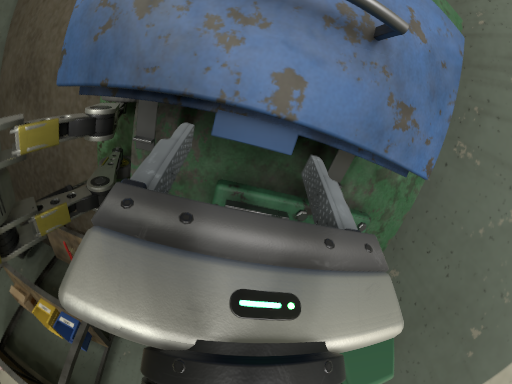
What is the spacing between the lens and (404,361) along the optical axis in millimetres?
334

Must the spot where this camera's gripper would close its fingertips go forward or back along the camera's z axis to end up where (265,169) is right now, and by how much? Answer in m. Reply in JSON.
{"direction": "forward", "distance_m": 0.168}

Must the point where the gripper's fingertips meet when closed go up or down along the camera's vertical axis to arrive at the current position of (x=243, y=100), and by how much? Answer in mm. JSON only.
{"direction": "up", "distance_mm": 31}

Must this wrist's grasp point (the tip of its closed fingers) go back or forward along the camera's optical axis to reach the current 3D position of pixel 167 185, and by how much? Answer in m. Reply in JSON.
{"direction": "back", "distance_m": 0.050}

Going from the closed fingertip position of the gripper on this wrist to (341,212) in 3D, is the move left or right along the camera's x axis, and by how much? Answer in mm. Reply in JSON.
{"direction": "right", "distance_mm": 51}

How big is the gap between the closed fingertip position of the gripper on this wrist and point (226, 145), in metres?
0.16

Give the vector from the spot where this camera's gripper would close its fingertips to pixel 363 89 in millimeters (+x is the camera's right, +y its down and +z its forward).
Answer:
(87, -48, -23)

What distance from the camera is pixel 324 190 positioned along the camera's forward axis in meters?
0.12

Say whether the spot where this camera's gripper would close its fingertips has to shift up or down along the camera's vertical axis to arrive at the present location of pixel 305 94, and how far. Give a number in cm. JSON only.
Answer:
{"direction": "up", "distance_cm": 3.7}

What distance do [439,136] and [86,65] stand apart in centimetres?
34.3

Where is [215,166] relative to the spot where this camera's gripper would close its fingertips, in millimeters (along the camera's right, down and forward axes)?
(-60, -8, 160)

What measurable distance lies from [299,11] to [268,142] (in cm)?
10.9

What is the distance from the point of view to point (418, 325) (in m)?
0.36

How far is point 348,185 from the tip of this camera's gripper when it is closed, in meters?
0.26

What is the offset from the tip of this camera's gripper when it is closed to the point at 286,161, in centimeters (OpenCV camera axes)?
(5.2, -1.7, 16.4)

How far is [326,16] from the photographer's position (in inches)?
3.92

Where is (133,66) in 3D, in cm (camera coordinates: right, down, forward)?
(-9.0, -9.2, 10.7)

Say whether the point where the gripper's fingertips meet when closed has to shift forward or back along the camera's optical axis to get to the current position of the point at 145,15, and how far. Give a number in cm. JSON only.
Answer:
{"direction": "back", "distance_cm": 6.0}

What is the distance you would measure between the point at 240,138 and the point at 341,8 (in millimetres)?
138

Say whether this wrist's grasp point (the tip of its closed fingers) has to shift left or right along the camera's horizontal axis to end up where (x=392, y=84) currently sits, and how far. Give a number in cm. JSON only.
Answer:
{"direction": "right", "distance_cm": 11.8}
